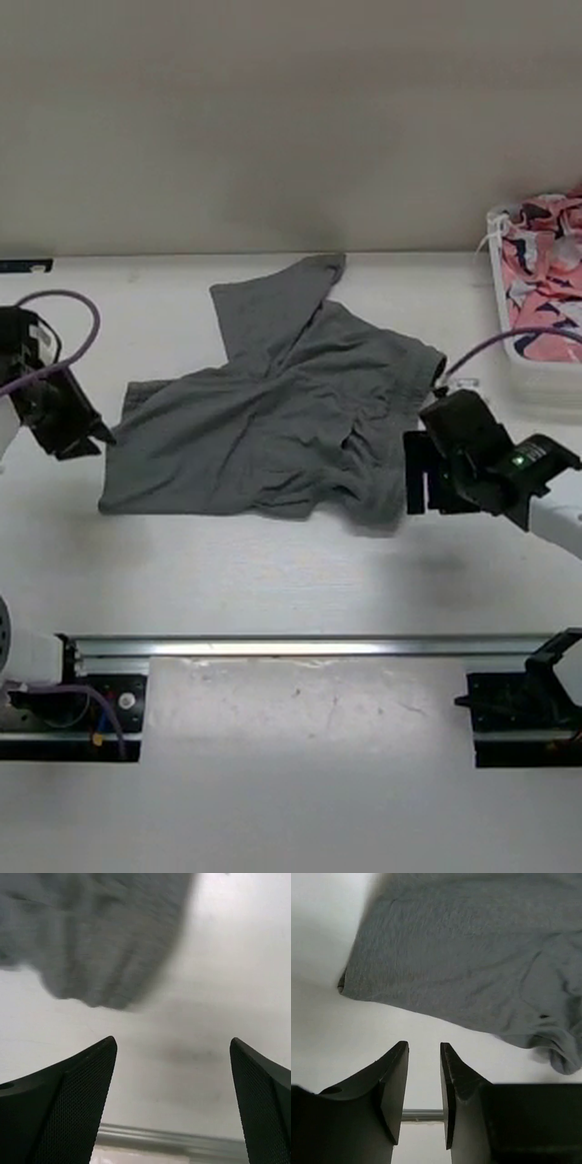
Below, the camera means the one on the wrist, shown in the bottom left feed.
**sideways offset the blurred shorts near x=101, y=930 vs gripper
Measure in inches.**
left 2.6 inches

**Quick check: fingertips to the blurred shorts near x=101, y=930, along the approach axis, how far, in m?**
0.115 meters

